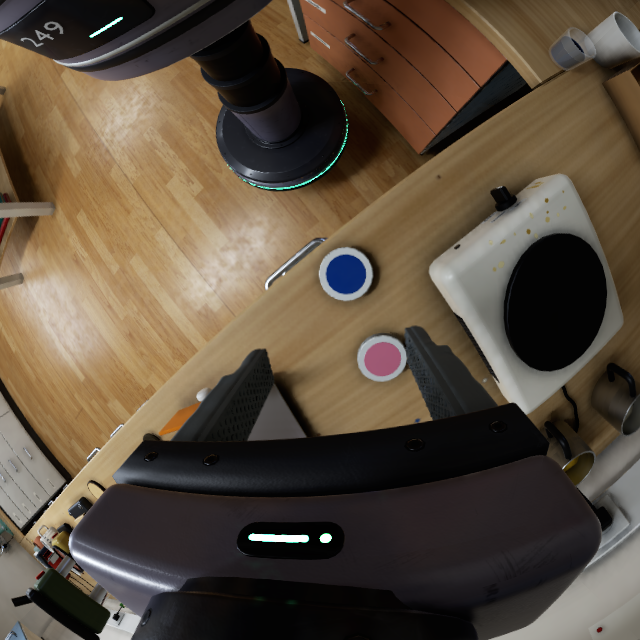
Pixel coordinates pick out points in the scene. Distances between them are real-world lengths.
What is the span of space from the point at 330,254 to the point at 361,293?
0.06 metres

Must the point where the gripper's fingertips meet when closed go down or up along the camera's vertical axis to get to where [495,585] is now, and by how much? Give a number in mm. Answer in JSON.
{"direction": "down", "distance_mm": 16}

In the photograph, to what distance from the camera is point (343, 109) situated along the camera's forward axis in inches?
31.28

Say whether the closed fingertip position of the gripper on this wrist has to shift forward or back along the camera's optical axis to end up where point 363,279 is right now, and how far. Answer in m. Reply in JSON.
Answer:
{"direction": "forward", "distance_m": 0.145}

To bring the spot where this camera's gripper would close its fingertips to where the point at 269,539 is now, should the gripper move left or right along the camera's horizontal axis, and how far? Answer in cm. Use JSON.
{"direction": "left", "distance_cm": 1.9}

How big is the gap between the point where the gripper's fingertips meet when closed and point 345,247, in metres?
0.17

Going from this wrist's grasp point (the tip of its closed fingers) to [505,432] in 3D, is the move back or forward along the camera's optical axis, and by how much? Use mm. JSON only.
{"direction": "back", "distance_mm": 127}

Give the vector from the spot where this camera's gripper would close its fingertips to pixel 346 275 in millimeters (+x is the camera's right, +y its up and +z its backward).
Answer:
(19, 71, -145)

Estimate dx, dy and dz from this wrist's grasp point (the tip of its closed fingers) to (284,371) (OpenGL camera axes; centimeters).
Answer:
(-5.6, -4.3, -19.7)

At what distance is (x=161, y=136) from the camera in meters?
1.05

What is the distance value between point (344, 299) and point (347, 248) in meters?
0.06

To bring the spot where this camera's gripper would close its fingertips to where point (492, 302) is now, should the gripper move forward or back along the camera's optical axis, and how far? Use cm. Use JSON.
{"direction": "forward", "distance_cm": 7.6}

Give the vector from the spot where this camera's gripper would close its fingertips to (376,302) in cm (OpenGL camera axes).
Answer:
(5.5, 4.3, -16.3)

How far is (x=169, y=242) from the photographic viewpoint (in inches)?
46.38

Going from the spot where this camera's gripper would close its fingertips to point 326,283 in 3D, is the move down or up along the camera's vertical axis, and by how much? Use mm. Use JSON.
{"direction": "up", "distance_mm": 63}

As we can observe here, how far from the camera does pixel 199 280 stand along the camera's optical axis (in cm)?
121.3

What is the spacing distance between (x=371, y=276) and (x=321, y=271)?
5.5 centimetres

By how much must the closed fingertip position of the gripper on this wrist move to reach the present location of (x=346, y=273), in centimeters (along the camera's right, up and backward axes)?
(1.9, 7.3, -14.5)

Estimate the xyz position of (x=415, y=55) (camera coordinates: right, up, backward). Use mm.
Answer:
(205, 568, -453)

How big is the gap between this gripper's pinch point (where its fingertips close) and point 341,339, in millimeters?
179
